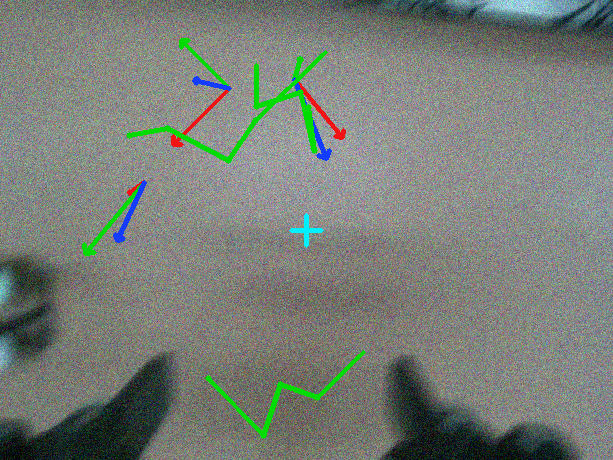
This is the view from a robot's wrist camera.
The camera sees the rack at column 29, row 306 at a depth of five hundred eighty-two millimetres.
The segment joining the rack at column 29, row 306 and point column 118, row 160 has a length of two hundred seventy-six millimetres.
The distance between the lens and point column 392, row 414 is one hundred forty-one millimetres.
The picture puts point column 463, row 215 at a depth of five hundred seventy-three millimetres.
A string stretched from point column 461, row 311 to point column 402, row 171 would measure two hundred forty-six millimetres.
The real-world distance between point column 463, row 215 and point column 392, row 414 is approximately four hundred eighty-nine millimetres.
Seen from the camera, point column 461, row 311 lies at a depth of five hundred ninety-two millimetres.
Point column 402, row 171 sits five hundred sixty-three millimetres from the camera.
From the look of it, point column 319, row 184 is five hundred sixty-five millimetres from the camera.
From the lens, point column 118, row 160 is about five hundred fifty-seven millimetres away.
